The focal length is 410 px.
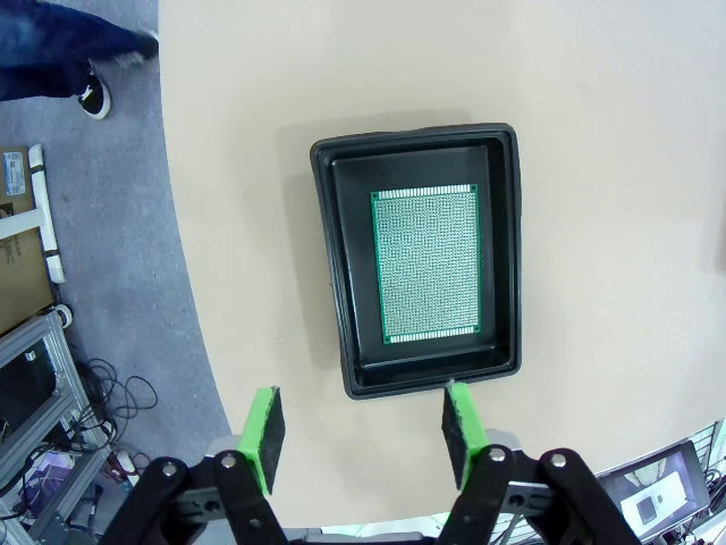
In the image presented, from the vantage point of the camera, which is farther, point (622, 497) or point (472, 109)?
point (622, 497)

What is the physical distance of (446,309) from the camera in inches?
12.38

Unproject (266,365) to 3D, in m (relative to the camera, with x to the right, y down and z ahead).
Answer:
(-0.080, 0.072, 0.326)

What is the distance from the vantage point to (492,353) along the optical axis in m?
0.315

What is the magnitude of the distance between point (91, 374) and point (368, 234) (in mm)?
1471

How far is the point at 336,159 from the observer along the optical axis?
0.887ft

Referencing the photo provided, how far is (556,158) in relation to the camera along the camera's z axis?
28.6 cm

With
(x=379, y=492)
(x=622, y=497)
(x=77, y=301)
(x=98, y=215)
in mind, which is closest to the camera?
(x=379, y=492)

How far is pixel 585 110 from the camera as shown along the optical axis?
27.5 centimetres

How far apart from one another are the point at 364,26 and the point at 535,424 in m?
0.379

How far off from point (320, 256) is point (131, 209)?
3.522ft

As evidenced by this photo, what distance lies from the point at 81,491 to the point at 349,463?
50.76 inches

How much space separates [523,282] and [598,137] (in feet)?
0.449

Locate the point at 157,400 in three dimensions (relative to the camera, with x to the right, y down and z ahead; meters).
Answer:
(-0.748, 0.445, 1.307)

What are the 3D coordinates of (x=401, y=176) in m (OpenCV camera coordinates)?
(0.027, -0.071, 0.283)

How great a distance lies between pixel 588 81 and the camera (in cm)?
26.8

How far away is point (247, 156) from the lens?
27.7cm

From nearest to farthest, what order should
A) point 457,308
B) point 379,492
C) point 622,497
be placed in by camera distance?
point 457,308
point 379,492
point 622,497

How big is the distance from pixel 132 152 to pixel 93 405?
936 mm

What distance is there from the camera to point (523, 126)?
0.913ft

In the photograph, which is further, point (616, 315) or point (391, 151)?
point (616, 315)

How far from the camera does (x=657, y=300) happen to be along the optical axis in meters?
0.327

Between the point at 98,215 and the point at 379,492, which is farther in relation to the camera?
the point at 98,215
